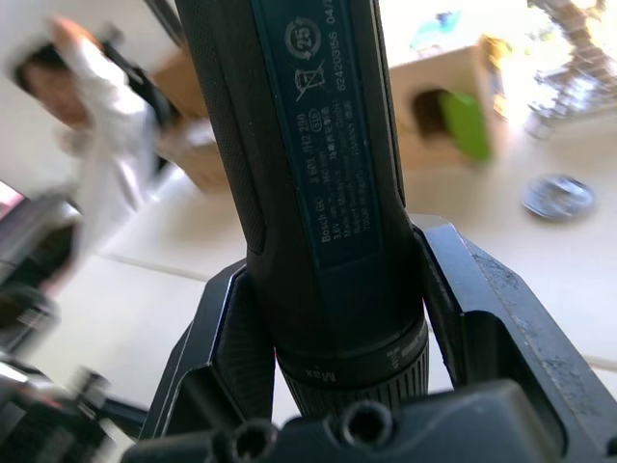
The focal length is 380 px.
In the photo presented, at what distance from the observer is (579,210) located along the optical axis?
32.0cm

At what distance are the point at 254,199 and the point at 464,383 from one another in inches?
1.86

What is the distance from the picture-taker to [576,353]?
2.09 inches

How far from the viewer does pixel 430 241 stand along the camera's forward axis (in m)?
0.072

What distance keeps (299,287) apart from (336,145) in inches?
1.05

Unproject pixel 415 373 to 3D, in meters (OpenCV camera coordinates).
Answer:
(0.023, 0.032, 0.082)

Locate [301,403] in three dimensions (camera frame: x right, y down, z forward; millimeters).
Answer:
(-2, 40, 86)

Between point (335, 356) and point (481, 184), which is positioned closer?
point (335, 356)

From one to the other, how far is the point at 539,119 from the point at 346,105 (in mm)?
391

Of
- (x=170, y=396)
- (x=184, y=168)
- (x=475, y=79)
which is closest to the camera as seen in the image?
(x=170, y=396)

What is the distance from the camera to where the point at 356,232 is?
0.067 metres

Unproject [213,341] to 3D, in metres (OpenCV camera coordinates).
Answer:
(-0.016, 0.019, 0.064)

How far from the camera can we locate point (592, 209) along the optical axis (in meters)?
0.317

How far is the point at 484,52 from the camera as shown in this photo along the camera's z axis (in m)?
0.335

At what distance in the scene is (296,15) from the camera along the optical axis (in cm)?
5.6

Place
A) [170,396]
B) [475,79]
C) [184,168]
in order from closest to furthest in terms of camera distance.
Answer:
[170,396] < [475,79] < [184,168]

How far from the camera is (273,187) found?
63mm

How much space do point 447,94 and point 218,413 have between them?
35.3 centimetres

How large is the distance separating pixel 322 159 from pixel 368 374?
0.045m

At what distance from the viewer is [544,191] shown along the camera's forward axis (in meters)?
0.342

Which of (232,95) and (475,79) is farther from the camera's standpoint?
(475,79)

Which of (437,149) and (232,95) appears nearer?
(232,95)

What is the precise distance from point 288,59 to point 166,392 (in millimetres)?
55
